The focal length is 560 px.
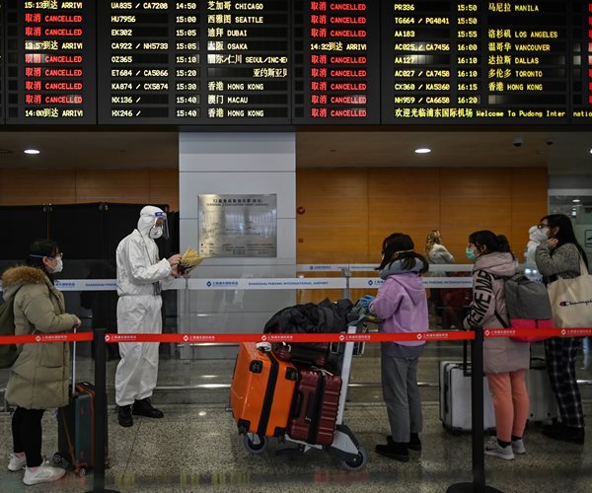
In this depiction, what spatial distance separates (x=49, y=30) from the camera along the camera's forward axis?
5406 mm

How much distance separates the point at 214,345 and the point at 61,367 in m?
1.89

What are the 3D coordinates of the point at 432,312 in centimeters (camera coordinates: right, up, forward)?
(136, -65, 558)

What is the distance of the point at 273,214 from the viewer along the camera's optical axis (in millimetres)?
6152

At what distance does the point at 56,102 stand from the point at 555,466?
522 centimetres

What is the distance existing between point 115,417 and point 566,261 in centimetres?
353

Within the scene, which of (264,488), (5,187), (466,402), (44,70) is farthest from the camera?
(5,187)

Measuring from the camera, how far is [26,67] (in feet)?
17.8

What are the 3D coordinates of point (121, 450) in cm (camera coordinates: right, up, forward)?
(-116, -136, 374)

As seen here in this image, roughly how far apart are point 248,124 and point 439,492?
3836 mm

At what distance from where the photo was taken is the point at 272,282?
489 centimetres

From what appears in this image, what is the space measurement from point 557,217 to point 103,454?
328 centimetres

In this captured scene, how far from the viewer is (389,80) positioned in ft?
18.4

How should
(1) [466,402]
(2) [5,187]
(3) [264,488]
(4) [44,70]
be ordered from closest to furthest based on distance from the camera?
(3) [264,488] → (1) [466,402] → (4) [44,70] → (2) [5,187]

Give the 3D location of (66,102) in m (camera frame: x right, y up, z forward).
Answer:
(-2.24, 1.41, 5.49)

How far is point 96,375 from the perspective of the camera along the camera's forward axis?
301 centimetres

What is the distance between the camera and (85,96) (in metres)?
5.49

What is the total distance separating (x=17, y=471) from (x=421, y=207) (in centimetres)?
823

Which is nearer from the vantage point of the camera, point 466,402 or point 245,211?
point 466,402

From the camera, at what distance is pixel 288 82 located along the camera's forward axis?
559 centimetres

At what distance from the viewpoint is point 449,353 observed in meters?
6.23

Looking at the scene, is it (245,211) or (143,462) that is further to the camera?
(245,211)

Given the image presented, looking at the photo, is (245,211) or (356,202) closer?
(245,211)
